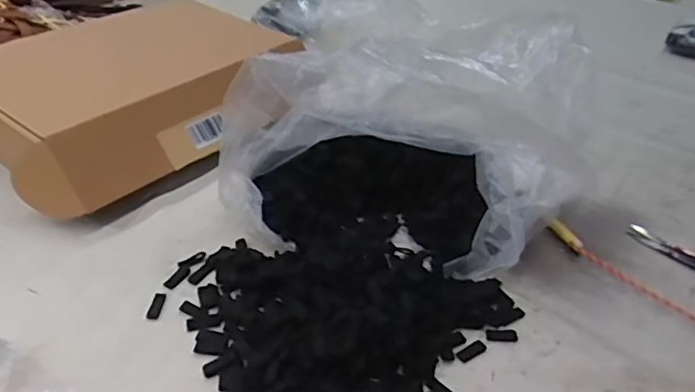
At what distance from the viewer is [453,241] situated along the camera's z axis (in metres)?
0.542

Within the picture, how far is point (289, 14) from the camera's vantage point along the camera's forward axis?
1.060 meters

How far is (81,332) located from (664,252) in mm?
576

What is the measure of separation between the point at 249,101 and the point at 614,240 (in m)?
0.417

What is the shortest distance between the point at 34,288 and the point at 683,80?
3.394ft

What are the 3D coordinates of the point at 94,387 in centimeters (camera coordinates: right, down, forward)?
(-18.5, 14.0, 41.7)

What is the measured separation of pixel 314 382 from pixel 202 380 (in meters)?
0.089

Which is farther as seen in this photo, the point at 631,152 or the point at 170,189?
the point at 631,152

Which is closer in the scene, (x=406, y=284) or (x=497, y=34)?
(x=406, y=284)

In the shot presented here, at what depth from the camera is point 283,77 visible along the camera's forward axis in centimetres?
52.9

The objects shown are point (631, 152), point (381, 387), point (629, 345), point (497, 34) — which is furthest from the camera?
point (631, 152)

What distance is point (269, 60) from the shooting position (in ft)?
1.704

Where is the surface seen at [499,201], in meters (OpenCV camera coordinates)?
(0.152, 0.005, 0.553)

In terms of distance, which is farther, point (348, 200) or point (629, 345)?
point (348, 200)

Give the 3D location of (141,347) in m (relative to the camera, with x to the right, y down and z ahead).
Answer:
(-0.164, 0.121, 0.453)

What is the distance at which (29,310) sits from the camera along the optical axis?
48.5 centimetres

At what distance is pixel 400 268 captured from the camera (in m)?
0.511

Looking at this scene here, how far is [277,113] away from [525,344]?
316 millimetres

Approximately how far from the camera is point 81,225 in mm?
568

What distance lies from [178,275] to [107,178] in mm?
140

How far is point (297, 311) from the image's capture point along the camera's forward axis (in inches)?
17.80

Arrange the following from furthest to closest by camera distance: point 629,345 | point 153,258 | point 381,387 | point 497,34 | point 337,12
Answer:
point 337,12, point 497,34, point 153,258, point 629,345, point 381,387

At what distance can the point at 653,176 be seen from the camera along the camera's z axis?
71.5 centimetres
